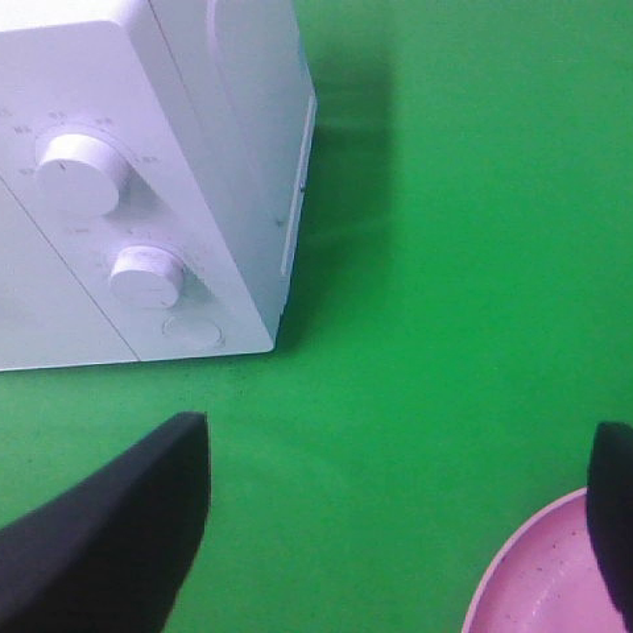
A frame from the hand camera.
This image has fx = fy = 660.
Question: Which side of the image centre has room free of the green cloth @ x=534, y=260, left or right?
Answer: left

Question: Which vertical edge of the frame is not the closest one to the green cloth @ x=534, y=260, left or right?
Answer: left

